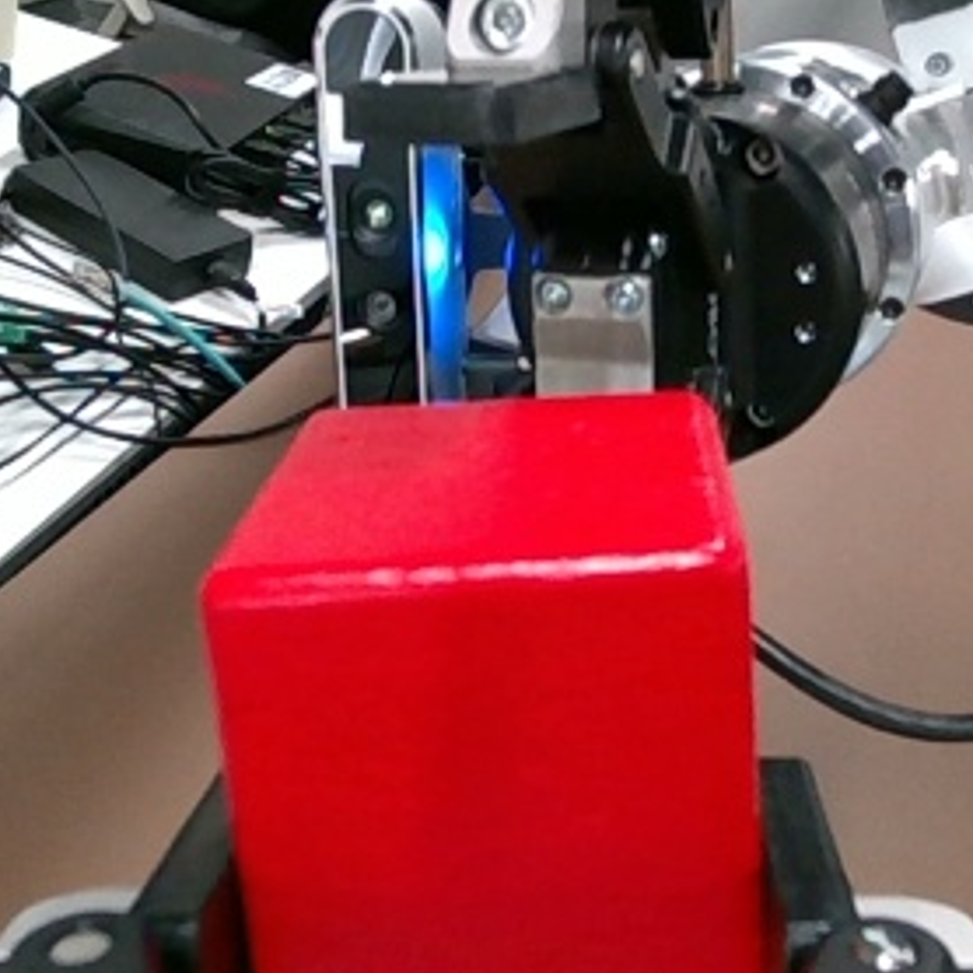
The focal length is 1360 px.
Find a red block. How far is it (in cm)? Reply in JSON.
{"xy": [477, 603], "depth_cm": 12.2}
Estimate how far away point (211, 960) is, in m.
0.130
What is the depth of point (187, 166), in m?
1.102
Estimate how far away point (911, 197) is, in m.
0.339
